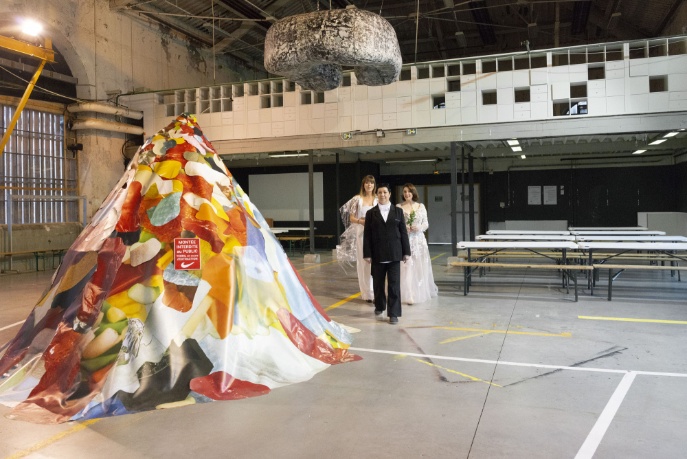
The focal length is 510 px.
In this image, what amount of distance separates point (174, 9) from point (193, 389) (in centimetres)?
1532

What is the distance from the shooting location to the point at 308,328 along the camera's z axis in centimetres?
471

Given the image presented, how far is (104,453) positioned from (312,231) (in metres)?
11.0

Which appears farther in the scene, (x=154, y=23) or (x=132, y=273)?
(x=154, y=23)

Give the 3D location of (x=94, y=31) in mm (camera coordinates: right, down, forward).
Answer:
(-6949, -5511, 14172)

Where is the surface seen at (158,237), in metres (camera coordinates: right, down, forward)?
(-1.53, 0.07, 4.18)

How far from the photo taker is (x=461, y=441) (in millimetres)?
2977

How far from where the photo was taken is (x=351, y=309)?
717 centimetres

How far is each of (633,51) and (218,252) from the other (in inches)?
426

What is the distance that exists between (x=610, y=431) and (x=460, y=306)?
4.18 meters

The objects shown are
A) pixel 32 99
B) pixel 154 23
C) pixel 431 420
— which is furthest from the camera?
pixel 154 23

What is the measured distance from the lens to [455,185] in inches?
460

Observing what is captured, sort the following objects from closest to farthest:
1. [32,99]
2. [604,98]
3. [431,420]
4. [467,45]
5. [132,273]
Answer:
[431,420] < [132,273] < [604,98] < [32,99] < [467,45]

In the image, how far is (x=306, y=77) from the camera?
298 cm

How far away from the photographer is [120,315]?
12.6 feet

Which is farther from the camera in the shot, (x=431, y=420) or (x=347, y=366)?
(x=347, y=366)

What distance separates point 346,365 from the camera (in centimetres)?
450

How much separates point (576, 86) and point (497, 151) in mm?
2835

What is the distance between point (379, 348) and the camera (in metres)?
5.07

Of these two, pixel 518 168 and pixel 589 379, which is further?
pixel 518 168

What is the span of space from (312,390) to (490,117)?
926cm

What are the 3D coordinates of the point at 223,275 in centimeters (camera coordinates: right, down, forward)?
(-98, 38, 414)

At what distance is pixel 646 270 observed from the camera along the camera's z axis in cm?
1120
